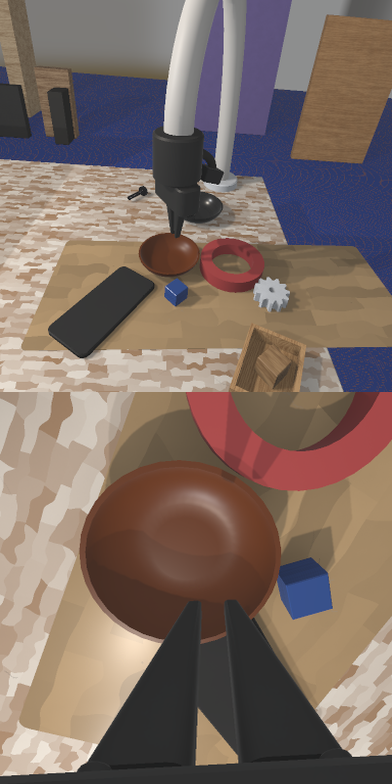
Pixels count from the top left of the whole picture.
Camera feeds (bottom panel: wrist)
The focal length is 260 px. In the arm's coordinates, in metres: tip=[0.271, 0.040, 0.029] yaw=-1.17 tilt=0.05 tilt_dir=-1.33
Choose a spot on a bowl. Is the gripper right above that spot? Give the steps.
Bowl: pixel (178, 548)
Where the gripper would land: (206, 546)
Offset right in the picture ~ -0.017 m
Offset up in the picture ~ 0.000 m
Picture right, in the arm's axes = (cos(yaw), sin(yaw)) = (cos(-1.17), sin(-1.17)) = (0.390, -0.921)
Picture up, in the arm's axes = (-sin(yaw), cos(yaw)) = (0.921, 0.390)
Move = offset right * picture right + offset up * picture up = -0.017 * (0.390, -0.921) + 0.000 * (0.921, 0.390) = (-0.007, 0.016) m
Target = tip + move = (0.271, 0.040) + (-0.007, 0.016) = (0.264, 0.056) m
Length of the move = sqrt((-0.007)**2 + 0.016**2) = 0.017 m
Lined up (within 0.02 m)? 0.017 < 0.02, so yes
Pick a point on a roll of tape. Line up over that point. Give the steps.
Roll of tape: pixel (353, 438)
Where the gripper would land: (206, 546)
Offset right in the picture ~ 0.075 m
Offset up in the picture ~ 0.062 m
Picture right, in the arm's axes = (cos(yaw), sin(yaw)) = (cos(-1.17), sin(-1.17)) = (0.390, -0.921)
Picture up, in the arm's axes = (-sin(yaw), cos(yaw)) = (0.921, 0.390)
Move = offset right * picture right + offset up * picture up = 0.075 * (0.390, -0.921) + 0.062 * (0.921, 0.390) = (0.086, -0.045) m
Target = tip + move = (0.271, 0.040) + (0.086, -0.045) = (0.357, -0.005) m
Length of the move = sqrt(0.086**2 + (-0.045)**2) = 0.097 m
Already lined up (within 0.02 m)? 0.097 >= 0.02, so no
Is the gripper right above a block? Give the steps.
Block: pixel (305, 588)
Where the gripper would land: (206, 546)
Offset right in the picture ~ 0.057 m
Offset up in the picture ~ -0.021 m
Picture right, in the arm's axes = (cos(yaw), sin(yaw)) = (cos(-1.17), sin(-1.17)) = (0.390, -0.921)
Picture up, in the arm's axes = (-sin(yaw), cos(yaw)) = (0.921, 0.390)
Move = offset right * picture right + offset up * picture up = 0.057 * (0.390, -0.921) + (-0.021) * (0.921, 0.390) = (0.003, -0.061) m
Target = tip + move = (0.271, 0.040) + (0.003, -0.061) = (0.274, -0.021) m
Length of the move = sqrt(0.003**2 + (-0.061)**2) = 0.061 m
Lined up (within 0.02 m)? 0.061 >= 0.02, so no
